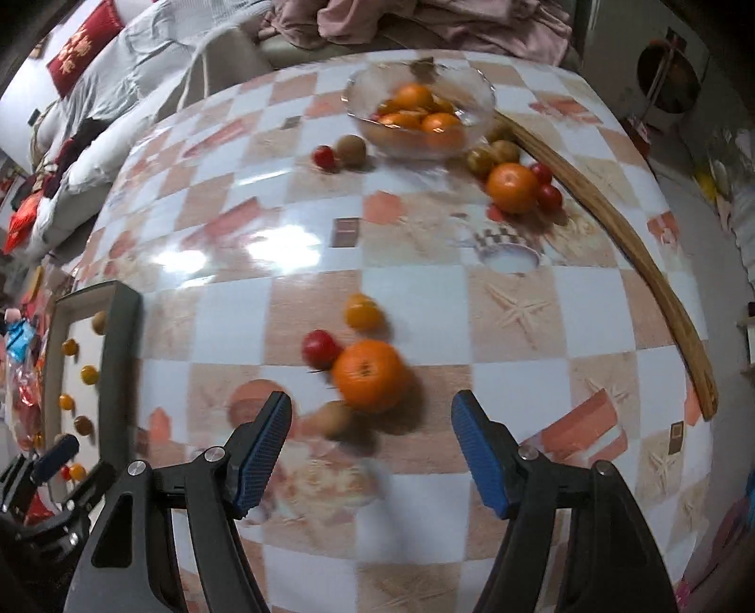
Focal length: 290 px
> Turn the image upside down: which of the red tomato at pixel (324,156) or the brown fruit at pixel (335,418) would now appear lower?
The red tomato
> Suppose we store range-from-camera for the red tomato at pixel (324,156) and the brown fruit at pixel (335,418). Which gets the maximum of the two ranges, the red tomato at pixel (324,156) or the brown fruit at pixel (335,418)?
The red tomato
